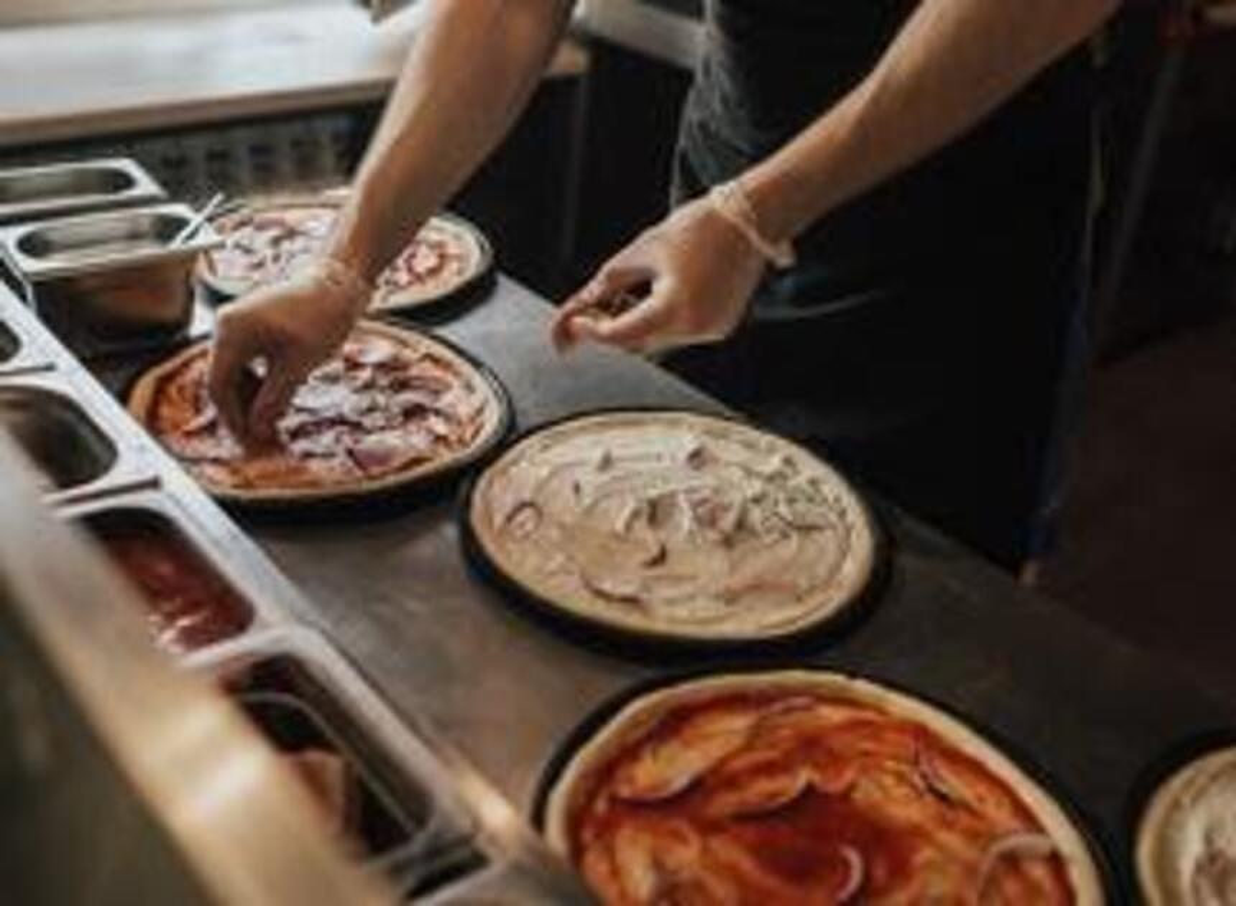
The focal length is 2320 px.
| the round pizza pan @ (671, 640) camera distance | 166.3 cm |
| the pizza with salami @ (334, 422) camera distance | 193.5 cm |
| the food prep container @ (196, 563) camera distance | 152.5 cm |
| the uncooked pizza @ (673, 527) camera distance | 181.1 cm |
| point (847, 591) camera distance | 172.1 cm |
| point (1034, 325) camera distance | 210.3 cm |
